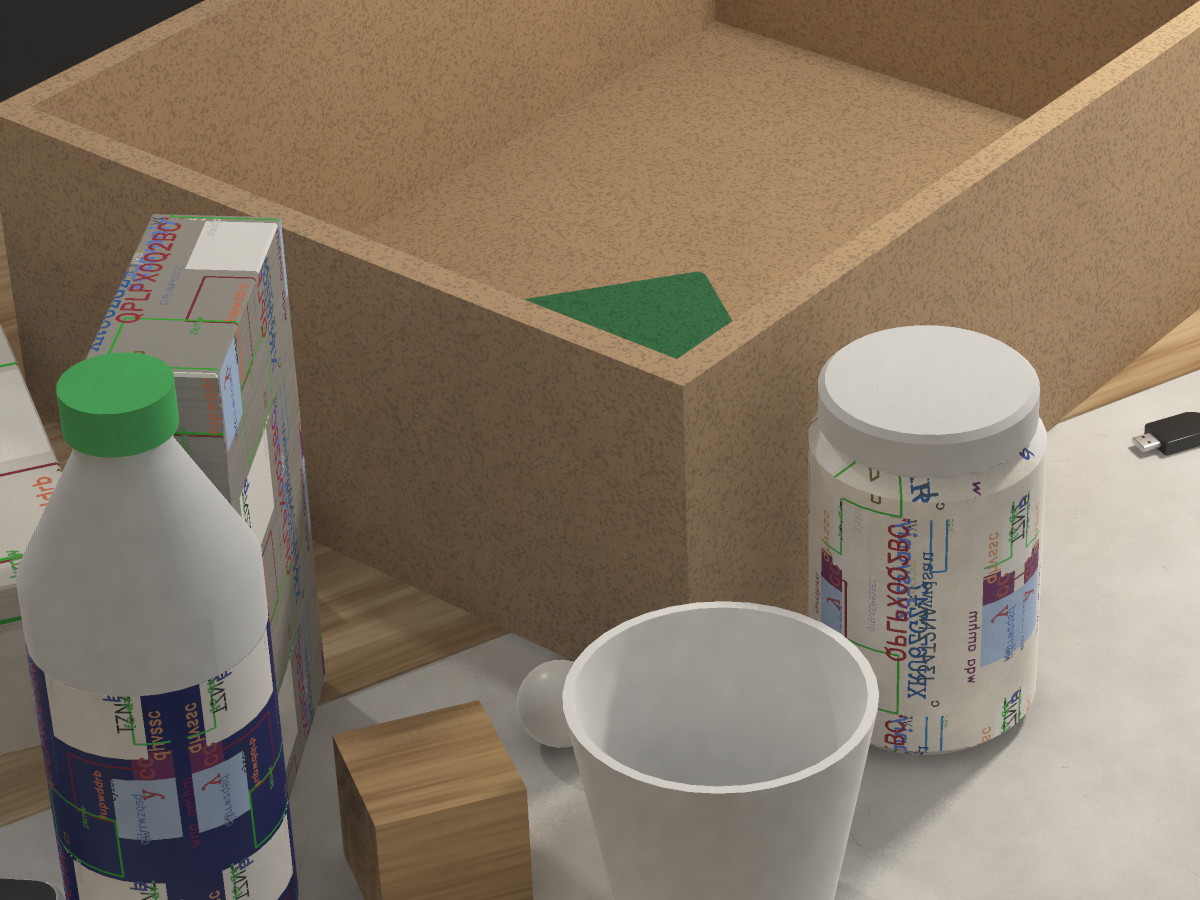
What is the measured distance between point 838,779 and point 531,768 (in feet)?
0.483

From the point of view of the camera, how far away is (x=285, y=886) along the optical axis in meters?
0.929

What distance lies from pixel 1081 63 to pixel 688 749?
18.03 inches

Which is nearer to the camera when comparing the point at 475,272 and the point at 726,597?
the point at 726,597

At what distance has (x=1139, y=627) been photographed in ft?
3.493

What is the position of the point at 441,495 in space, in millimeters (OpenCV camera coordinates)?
(-51, 15, 1063)

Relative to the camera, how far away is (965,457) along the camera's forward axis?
3.124 ft

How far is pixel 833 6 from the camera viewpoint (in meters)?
1.389

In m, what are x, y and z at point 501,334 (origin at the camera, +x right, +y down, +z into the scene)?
(-0.030, -0.035, 1.009)

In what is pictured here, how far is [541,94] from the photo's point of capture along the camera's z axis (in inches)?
53.38

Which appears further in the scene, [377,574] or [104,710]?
[377,574]

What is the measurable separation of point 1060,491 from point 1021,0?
27.3 centimetres

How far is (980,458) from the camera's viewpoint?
954 mm

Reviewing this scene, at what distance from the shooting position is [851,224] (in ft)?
4.208

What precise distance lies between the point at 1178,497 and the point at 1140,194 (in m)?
0.110

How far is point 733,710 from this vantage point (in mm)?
961

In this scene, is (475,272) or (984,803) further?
(475,272)
